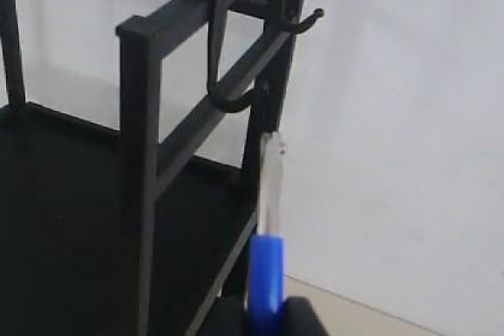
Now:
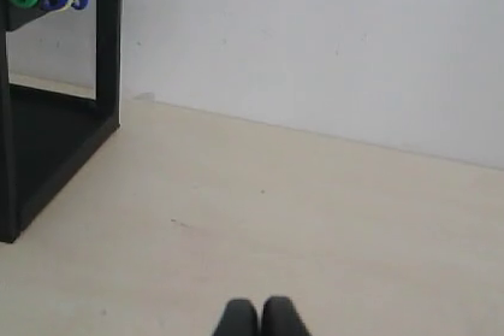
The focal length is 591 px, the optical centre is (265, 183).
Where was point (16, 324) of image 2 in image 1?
out of view
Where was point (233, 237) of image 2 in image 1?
out of view
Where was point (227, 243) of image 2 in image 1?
out of view
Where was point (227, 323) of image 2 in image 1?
on the gripper
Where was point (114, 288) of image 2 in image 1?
out of view
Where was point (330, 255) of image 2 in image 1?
out of view
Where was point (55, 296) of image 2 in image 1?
out of view
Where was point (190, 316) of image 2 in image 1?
out of view
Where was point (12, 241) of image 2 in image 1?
out of view
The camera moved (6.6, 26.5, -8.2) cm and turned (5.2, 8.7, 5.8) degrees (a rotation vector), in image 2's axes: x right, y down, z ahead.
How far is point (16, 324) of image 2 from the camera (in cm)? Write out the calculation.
Match in image 1: out of view, so can't triangulate
Depth by eye: about 38.0 cm
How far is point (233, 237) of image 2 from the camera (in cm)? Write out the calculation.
Match in image 1: out of view, so can't triangulate
Depth by eye: about 49.6 cm
